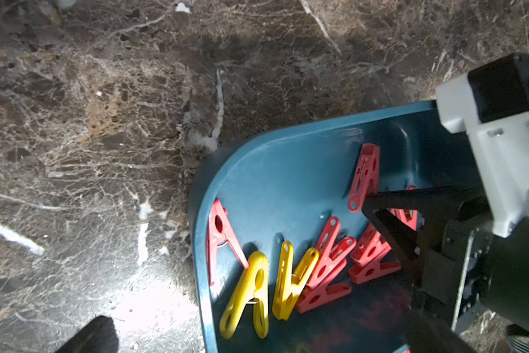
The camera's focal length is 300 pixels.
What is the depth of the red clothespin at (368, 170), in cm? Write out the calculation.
True span ~ 5.7 cm
Opposite edges: (358, 211), (375, 145)
Span in pixels = sqrt((375 - 358)**2 + (211 - 145)**2) = 68 px
Distance from the camera = focal length * true span / span in pixels = 300 * 5.7 / 68 = 25.1 cm
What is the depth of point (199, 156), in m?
0.205
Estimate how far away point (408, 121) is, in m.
0.277
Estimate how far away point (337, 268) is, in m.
0.252
